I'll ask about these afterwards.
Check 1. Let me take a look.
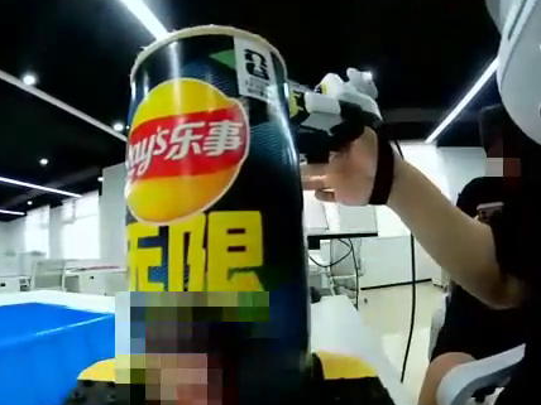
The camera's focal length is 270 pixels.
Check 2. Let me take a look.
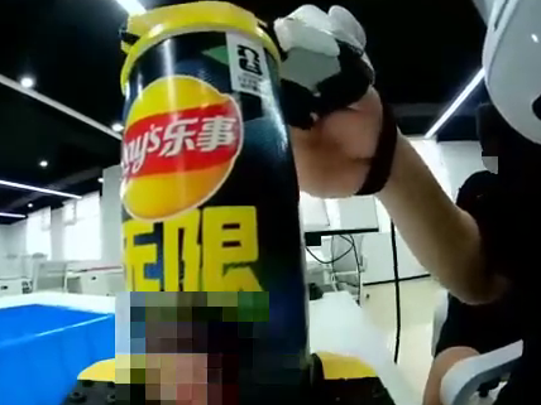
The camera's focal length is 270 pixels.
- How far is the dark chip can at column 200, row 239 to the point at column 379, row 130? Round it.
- From the dark chip can at column 200, row 239 to the point at column 379, row 130 it is 7 in.
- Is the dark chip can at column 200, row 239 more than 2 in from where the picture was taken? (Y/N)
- Y
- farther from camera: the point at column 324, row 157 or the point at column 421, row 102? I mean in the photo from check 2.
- For the point at column 324, row 157 versus the point at column 421, row 102, the deeper object is the point at column 421, row 102.
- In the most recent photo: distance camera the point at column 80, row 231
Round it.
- The distance from the camera to the point at column 80, row 231 comes out to 176 in.
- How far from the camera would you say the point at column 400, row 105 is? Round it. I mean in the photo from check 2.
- From where the picture was taken, the point at column 400, row 105 is about 140 in away.
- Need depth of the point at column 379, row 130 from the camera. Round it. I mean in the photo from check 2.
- The camera sees the point at column 379, row 130 at a depth of 7 in.
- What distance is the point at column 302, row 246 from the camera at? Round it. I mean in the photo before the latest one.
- The estimated depth of the point at column 302, row 246 from the camera is 3 in.
